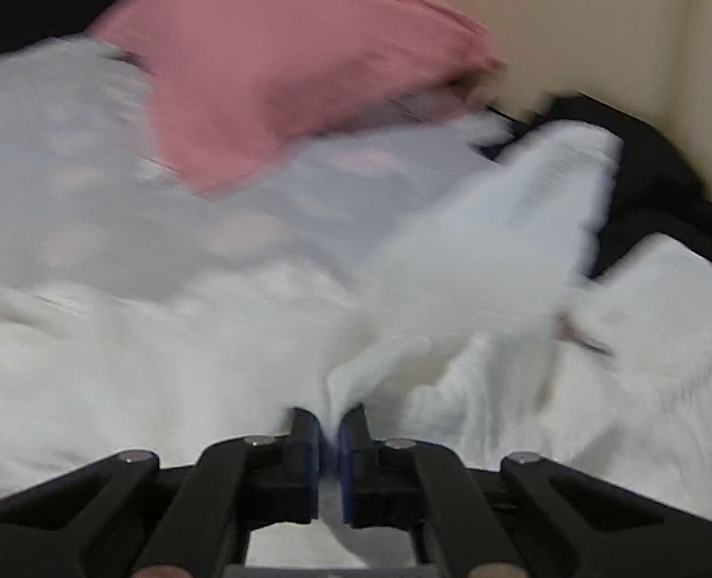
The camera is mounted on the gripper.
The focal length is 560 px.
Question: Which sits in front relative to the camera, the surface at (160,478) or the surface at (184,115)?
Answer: the surface at (160,478)

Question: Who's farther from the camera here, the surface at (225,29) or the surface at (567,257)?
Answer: the surface at (225,29)

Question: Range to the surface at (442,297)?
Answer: approx. 17.5 inches

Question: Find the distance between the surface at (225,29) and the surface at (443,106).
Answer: approx. 11.9 inches

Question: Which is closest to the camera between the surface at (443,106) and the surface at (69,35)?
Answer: the surface at (443,106)

